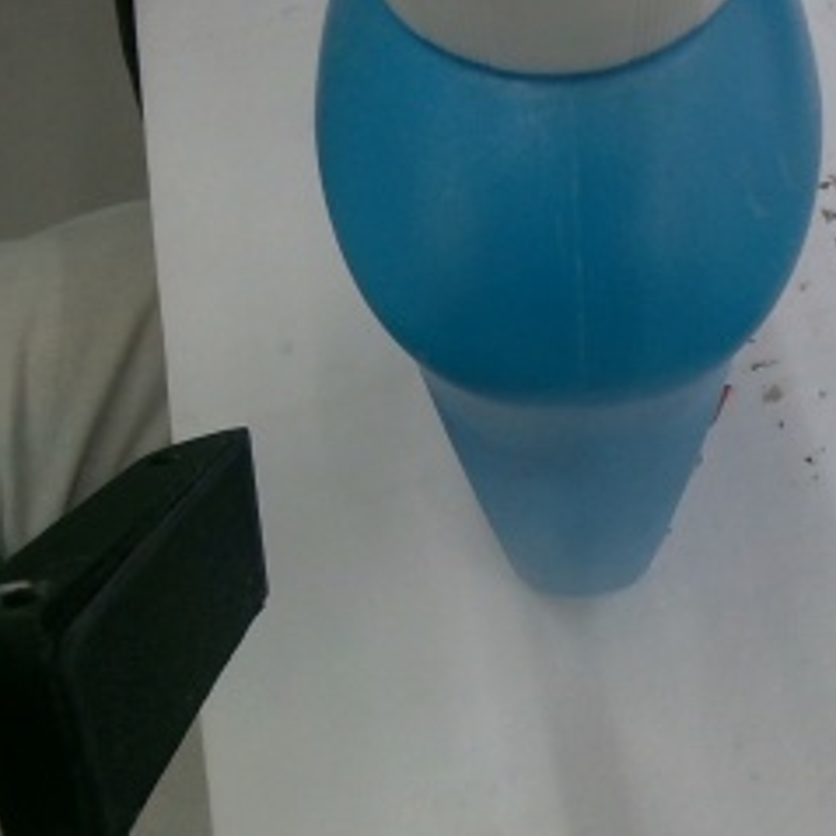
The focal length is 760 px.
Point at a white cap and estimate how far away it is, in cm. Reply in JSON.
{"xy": [547, 36], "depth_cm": 5.5}
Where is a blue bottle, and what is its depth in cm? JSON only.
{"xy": [568, 211], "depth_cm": 6.3}
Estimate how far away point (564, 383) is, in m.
0.071
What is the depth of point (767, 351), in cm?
23.8
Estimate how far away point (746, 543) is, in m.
0.218
